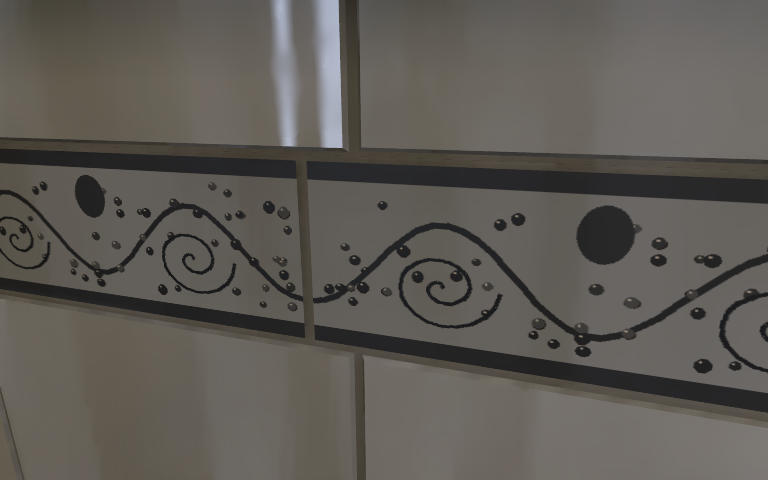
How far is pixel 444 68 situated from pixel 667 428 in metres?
0.13

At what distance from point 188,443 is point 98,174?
122mm

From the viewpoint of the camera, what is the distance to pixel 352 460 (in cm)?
19.0

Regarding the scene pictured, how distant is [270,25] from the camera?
152mm

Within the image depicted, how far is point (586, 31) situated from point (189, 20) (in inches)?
4.85

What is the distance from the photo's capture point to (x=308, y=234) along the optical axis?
0.557 ft

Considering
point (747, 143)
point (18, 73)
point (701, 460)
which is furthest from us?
point (18, 73)

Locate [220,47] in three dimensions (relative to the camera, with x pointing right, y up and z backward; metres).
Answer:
(-0.054, 0.063, -0.160)

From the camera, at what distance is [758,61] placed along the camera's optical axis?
4.60 inches

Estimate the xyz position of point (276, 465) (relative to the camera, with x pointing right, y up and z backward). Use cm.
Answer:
(-4.5, -9.5, -20.4)

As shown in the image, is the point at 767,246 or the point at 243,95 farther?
the point at 243,95

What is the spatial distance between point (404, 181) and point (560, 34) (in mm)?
59

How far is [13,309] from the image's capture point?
229 mm

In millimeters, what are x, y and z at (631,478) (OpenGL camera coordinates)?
(80, -77, -156)

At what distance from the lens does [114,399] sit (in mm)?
224

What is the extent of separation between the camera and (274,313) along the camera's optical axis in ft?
0.60

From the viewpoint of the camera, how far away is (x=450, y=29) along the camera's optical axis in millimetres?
136

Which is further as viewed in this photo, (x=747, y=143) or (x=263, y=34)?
(x=263, y=34)

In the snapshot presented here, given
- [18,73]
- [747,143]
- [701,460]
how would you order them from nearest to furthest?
1. [747,143]
2. [701,460]
3. [18,73]

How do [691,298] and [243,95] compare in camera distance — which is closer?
[691,298]

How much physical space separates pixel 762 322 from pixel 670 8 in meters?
0.09

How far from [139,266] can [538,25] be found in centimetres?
17.0

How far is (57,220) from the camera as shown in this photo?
0.20 meters
